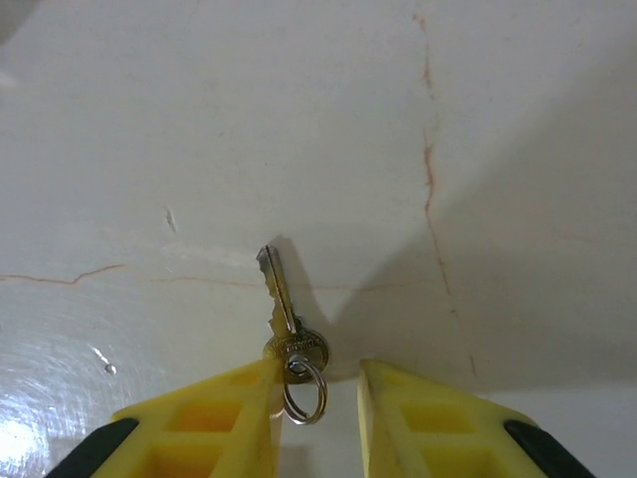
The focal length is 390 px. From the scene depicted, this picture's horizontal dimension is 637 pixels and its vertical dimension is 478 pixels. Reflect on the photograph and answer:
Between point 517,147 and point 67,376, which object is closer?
point 517,147

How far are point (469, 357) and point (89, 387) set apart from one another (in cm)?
10.4

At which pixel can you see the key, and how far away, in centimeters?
(281,300), 9.1 centimeters

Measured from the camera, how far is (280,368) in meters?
0.087

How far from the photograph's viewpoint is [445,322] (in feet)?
0.279

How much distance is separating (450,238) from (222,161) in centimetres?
5.1

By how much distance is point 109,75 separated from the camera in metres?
0.085

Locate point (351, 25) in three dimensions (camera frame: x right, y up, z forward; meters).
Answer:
(0.007, 0.040, 0.073)

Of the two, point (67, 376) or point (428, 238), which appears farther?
point (67, 376)

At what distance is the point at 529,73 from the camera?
69mm

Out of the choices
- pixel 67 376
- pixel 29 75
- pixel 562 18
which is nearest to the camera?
pixel 562 18

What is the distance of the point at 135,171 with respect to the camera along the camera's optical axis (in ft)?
0.295

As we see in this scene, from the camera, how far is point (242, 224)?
8.8 centimetres

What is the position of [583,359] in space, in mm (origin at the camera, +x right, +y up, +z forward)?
(57, -26, 81)

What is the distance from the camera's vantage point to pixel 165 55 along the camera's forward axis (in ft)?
0.267

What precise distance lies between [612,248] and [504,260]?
0.020 m

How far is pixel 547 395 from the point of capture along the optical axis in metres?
0.085
